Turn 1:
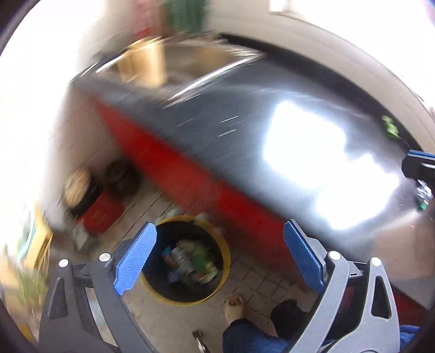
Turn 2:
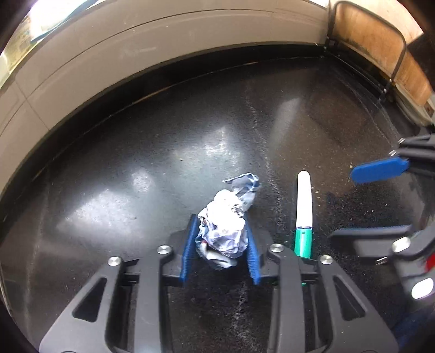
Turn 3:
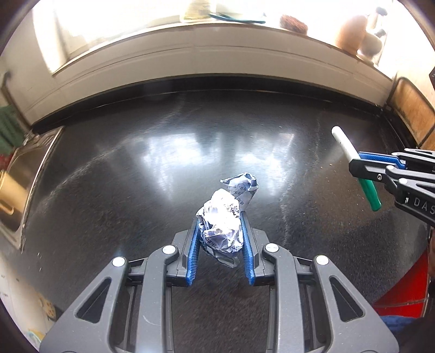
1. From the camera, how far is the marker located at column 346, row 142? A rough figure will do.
13 centimeters or so.
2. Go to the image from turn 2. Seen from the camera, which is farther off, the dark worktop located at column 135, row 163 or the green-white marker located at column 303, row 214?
My answer is the dark worktop.
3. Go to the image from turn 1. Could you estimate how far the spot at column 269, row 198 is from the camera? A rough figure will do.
18 centimeters, roughly.
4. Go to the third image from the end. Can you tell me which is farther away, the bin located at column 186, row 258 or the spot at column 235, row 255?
The spot at column 235, row 255 is the more distant one.
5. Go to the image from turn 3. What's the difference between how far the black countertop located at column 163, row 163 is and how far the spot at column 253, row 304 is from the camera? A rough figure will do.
Approximately 10 centimeters.
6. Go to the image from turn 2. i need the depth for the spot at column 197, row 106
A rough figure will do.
20 centimeters from the camera.
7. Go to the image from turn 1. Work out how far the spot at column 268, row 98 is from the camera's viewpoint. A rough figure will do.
Its depth is about 29 centimeters.
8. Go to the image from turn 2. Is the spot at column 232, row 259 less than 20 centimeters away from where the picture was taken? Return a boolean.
True
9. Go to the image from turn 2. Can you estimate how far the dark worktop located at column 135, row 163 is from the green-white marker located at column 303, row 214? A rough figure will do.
Estimated: 16 centimeters.
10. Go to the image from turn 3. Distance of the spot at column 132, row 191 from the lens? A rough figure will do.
Close to 23 centimeters.
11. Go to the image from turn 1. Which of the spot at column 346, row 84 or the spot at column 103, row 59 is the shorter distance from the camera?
The spot at column 346, row 84.
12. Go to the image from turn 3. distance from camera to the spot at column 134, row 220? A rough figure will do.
20 centimeters or so.
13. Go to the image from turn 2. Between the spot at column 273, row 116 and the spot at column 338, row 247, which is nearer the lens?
That would be the spot at column 338, row 247.
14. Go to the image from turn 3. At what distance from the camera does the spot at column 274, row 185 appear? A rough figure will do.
I'd say 23 centimeters.
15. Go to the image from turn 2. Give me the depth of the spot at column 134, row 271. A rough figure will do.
6 centimeters or so.
